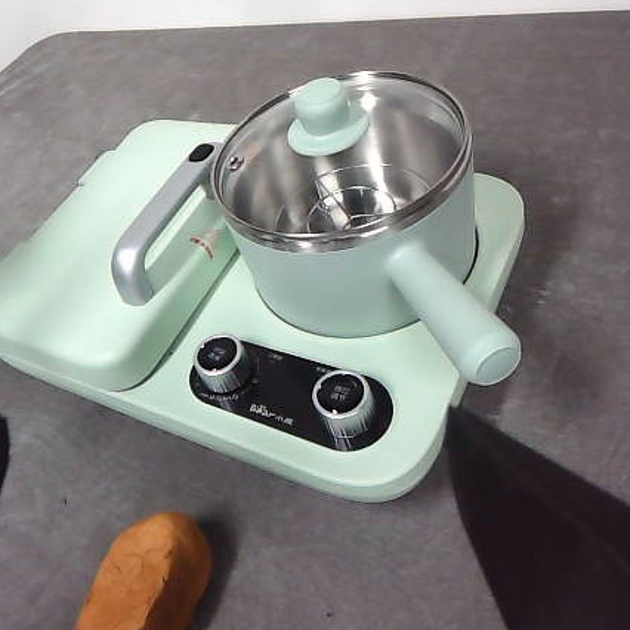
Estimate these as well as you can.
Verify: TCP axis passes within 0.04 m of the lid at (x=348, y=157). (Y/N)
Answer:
N.
